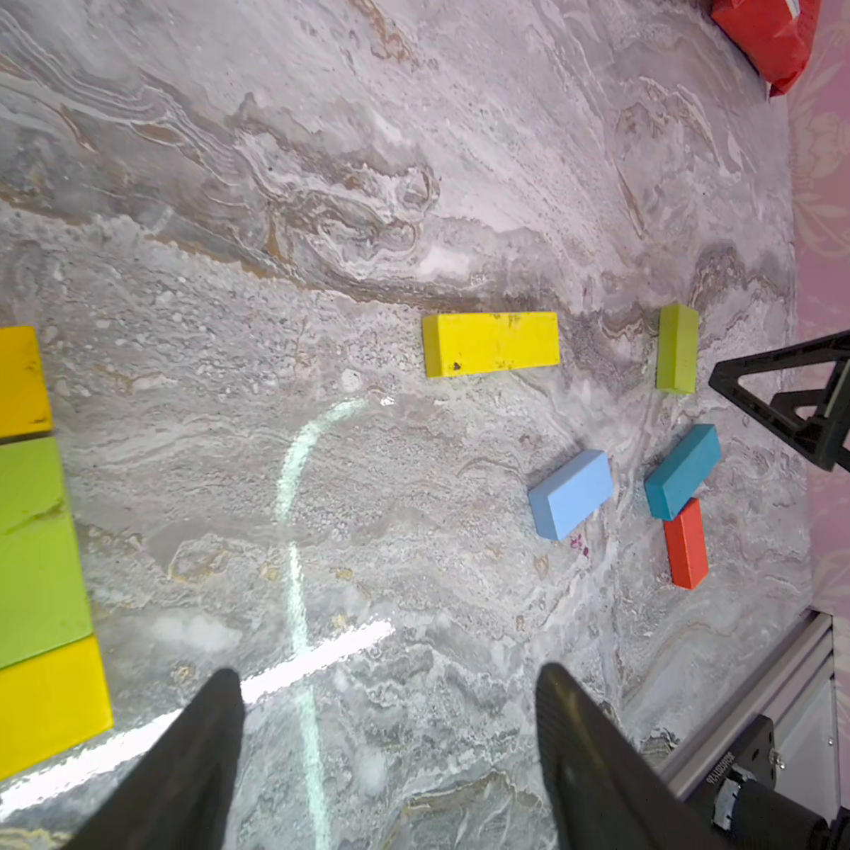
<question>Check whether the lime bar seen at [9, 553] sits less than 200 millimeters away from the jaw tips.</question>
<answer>yes</answer>
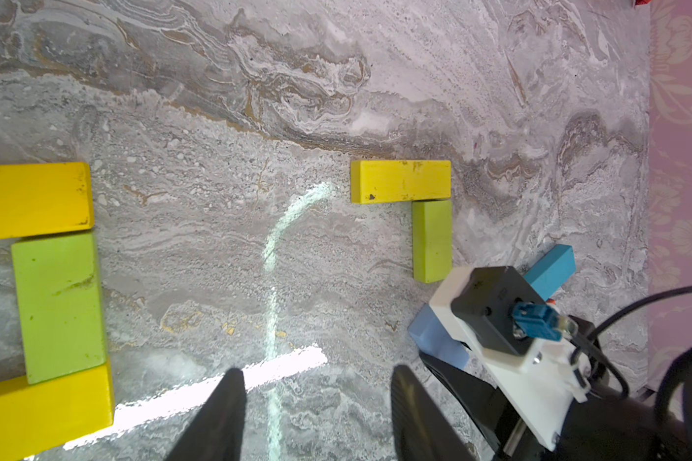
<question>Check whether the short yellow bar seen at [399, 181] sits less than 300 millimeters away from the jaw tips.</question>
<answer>yes</answer>
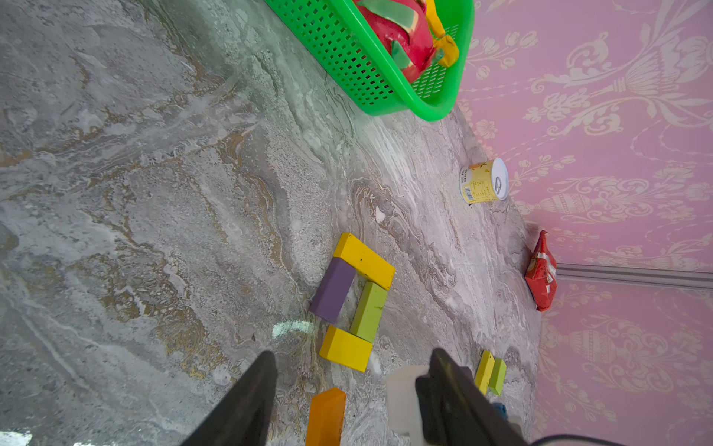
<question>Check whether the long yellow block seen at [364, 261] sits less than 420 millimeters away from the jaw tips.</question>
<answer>yes</answer>
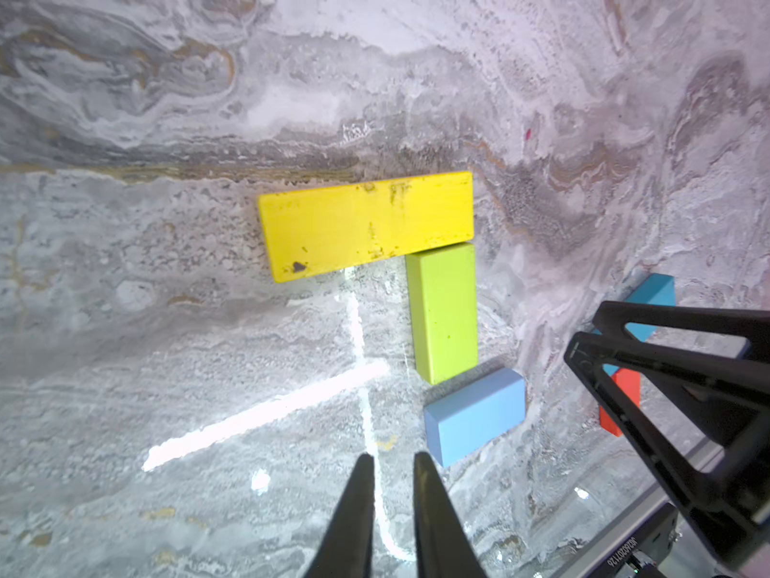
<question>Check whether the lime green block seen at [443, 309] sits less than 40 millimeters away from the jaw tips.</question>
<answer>no</answer>
